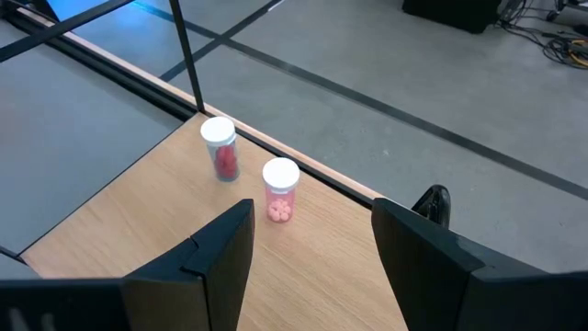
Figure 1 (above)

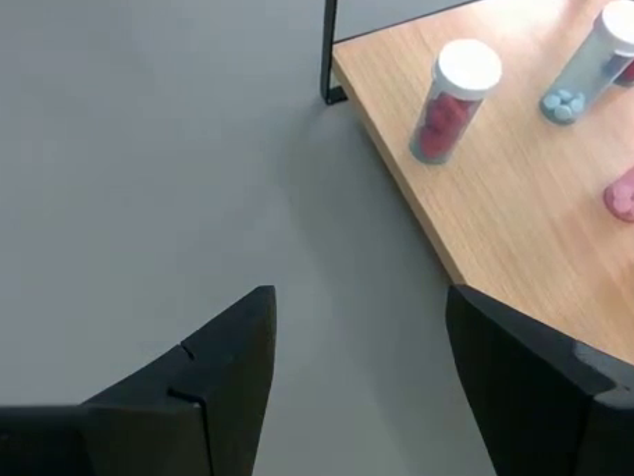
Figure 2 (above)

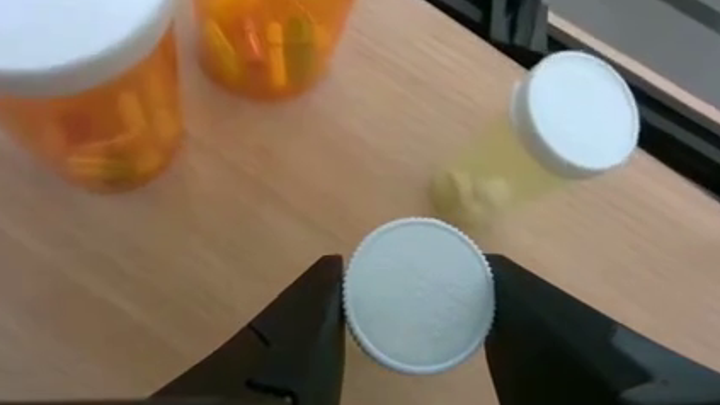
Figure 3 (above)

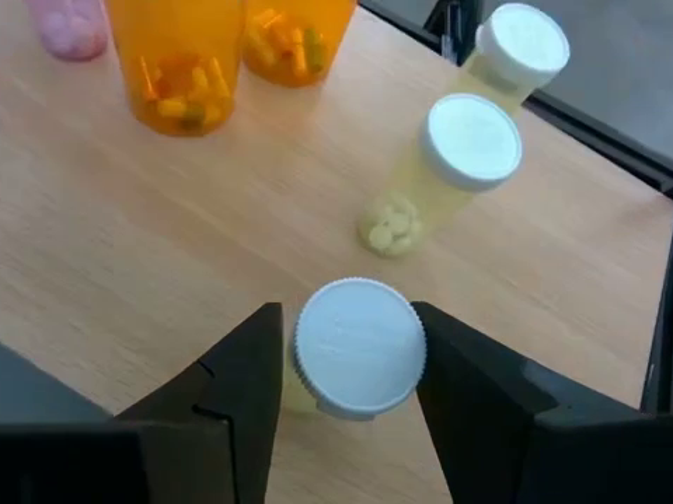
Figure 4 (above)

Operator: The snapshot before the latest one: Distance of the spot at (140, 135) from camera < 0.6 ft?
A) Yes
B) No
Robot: A
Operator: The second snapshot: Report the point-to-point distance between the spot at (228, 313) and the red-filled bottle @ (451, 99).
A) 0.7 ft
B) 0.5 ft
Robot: B
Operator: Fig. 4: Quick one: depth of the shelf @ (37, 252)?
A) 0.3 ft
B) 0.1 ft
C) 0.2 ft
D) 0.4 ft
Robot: D
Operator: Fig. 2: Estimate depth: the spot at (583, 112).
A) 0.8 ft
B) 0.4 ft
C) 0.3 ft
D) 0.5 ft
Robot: A
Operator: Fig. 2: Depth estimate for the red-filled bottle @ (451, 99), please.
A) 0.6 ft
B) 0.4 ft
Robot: A
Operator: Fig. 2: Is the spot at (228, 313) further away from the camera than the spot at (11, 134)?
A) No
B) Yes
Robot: A
